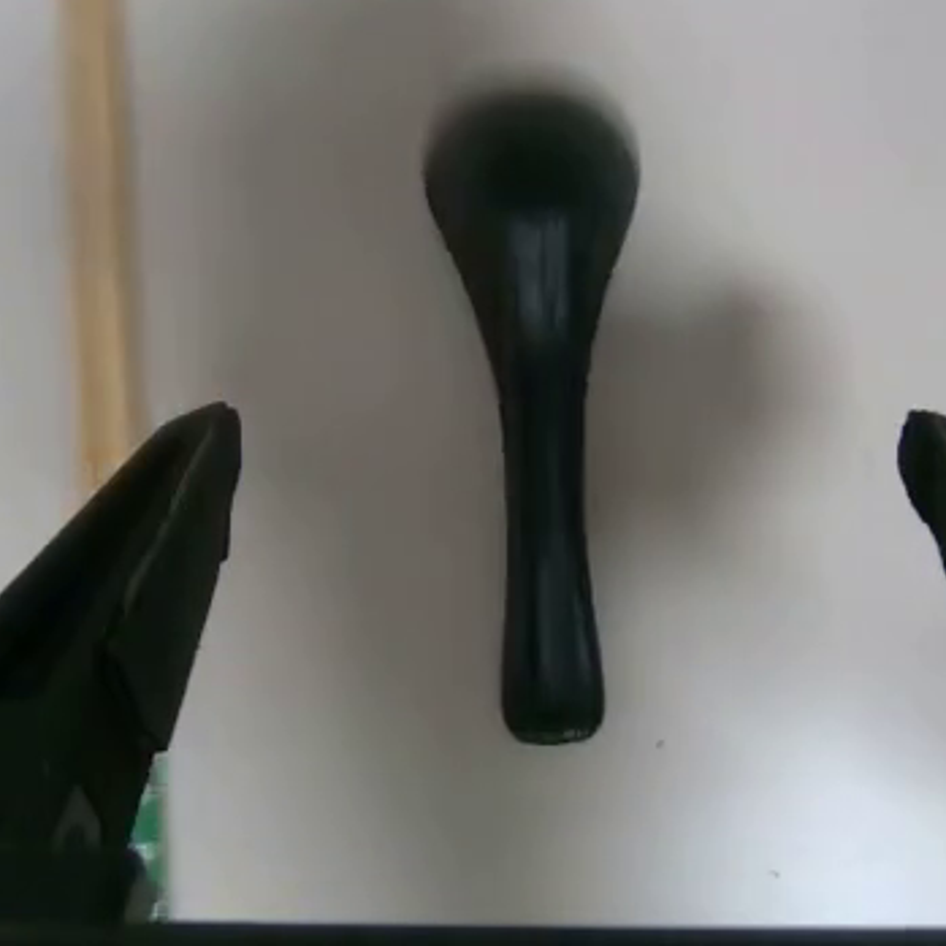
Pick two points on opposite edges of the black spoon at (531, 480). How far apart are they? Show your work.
Physical size ≈ 14.2 cm
Endpoints: (531, 90), (531, 744)
Size in the image = 744 − 90 = 654 px
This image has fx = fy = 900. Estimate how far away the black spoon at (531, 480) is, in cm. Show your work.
Depth = focal length × physical size ÷ size in the image = 900 × 14.2 ÷ 654 = 19.5 cm
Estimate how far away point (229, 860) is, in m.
0.20
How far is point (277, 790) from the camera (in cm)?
19.7
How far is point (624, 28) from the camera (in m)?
0.21
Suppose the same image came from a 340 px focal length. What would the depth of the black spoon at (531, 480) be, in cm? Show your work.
Depth = focal length × physical size ÷ size in the image = 340 × 14.2 ÷ 654 = 7.4 cm
